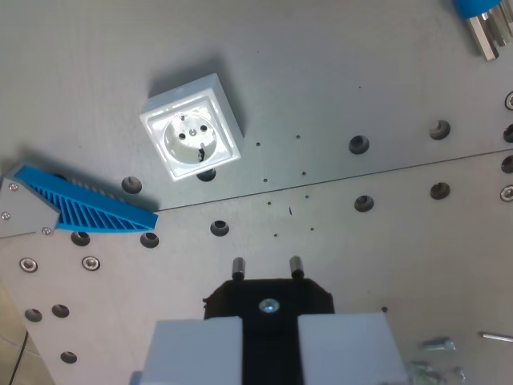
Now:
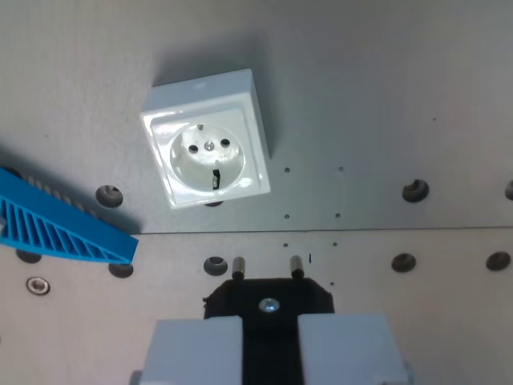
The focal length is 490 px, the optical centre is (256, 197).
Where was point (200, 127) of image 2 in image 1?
[182, 117]
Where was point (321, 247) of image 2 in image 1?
[296, 201]
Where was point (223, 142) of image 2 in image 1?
[202, 128]
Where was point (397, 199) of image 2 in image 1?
[346, 153]
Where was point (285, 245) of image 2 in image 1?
[269, 203]
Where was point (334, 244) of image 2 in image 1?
[306, 196]
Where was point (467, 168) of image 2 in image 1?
[394, 120]
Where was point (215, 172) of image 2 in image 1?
[200, 150]
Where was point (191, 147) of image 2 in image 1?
[180, 135]
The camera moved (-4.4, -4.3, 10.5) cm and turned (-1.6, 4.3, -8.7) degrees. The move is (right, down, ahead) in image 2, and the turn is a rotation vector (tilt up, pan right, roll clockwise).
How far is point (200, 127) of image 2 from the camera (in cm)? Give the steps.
In image 1: (182, 117)
Lens distortion: small
With the camera's turn undone = (182, 117) rotated by (1.6, -4.3, 8.7) degrees = (158, 88)
Shift in x = 158 - 200 = -42 px
Pixels from centre = 158 - 256 = -98 px
Depth = (focal length × move right - pixels from centre × move ahead) / shift = (490 × (-4.4) - (-98) × 10.5) / (-42) = (-2156 - (-1029)) / (-42) = -1127 / (-42) = 26.8 cm
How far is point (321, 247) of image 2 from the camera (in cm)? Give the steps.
In image 1: (296, 201)
Lens distortion: small
With the camera's turn undone = (296, 201) rotated by (1.6, -4.3, 8.7) degrees = (259, 191)
Shift in x = 259 - 321 = -62 px
Pixels from centre = 259 - 256 = 3 px
Depth = (focal length × move right - pixels from centre × move ahead) / shift = (490 × (-4.4) - 3 × 10.5) / (-62) = (-2156 - 31.5) / (-62) = -2187.5 / (-62) = 35.3 cm
